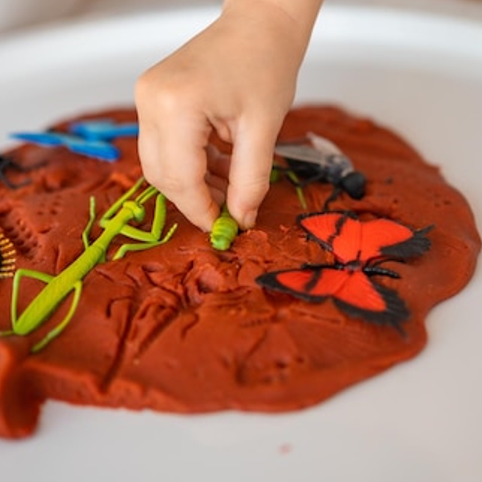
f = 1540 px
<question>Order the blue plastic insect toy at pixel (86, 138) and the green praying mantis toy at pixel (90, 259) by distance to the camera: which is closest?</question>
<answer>the green praying mantis toy</answer>
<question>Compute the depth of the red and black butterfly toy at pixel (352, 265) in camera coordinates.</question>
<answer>48.2 centimeters</answer>
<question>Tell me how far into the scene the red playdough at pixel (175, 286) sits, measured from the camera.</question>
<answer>48.1 centimeters</answer>
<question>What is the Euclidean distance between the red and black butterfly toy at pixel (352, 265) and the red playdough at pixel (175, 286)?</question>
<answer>5.6 centimeters</answer>
